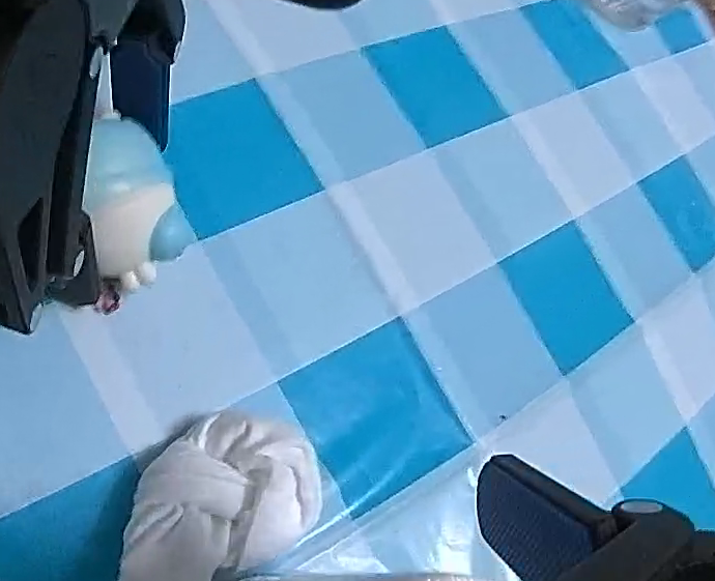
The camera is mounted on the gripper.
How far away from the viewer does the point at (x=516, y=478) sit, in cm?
About 13.3 cm.
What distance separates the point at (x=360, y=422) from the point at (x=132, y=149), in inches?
About 4.7 in.
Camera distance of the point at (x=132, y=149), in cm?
About 21.9 cm.
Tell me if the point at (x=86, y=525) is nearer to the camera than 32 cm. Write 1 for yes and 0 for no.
1
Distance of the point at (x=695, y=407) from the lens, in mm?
About 340 mm.
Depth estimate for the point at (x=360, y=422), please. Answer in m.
About 0.266 m.
